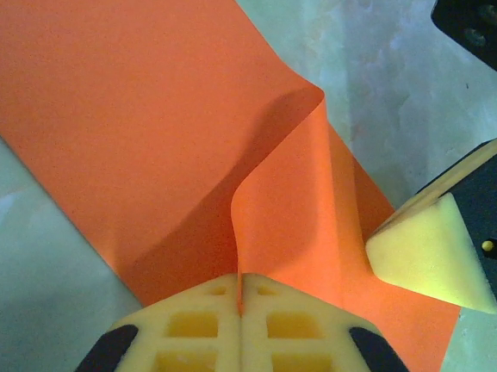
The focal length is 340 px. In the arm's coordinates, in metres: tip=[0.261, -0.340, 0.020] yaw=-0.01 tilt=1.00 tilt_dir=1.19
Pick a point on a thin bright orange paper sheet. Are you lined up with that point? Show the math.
Thin bright orange paper sheet: pixel (121, 74)
Going straight down, the gripper lands at: (234, 272)
Gap right in the image ≈ -0.040 m
Gap up in the image ≈ 0.056 m
Image right, in the arm's axes = (cos(yaw), sin(yaw)) = (cos(-0.01), sin(-0.01)) = (1.000, -0.010)
Image up, in the arm's axes = (-sin(yaw), cos(yaw)) = (0.010, 1.000)
Move = gap right * image right + gap up * image up = -0.040 * (1.000, -0.010) + 0.056 * (0.010, 1.000) = (-0.039, 0.056) m
New position = tip + move = (0.261, -0.340) + (-0.039, 0.056) = (0.222, -0.284) m
Length of the move = sqrt((-0.039)^2 + 0.056^2) = 0.068 m
Lined up (within 0.02 m)? 0.068 >= 0.02, so no
